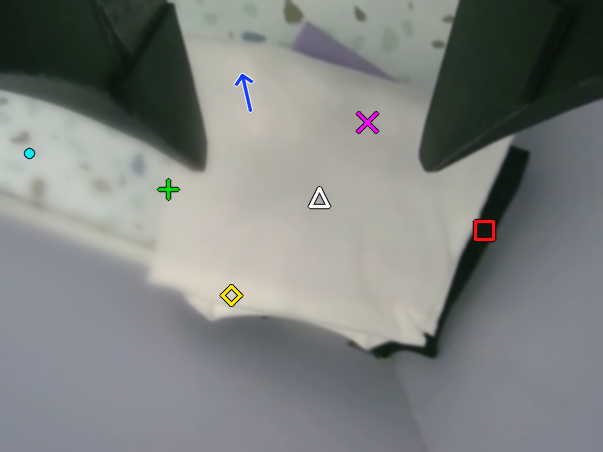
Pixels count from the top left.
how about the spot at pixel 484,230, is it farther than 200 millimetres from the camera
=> yes
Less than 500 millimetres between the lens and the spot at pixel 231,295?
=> yes
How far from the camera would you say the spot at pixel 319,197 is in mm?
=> 286 millimetres
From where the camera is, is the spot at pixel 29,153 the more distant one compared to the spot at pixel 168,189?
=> yes
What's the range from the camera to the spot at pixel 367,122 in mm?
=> 266 millimetres
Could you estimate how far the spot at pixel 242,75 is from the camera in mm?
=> 263 millimetres
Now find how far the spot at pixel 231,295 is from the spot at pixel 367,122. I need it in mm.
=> 177 millimetres
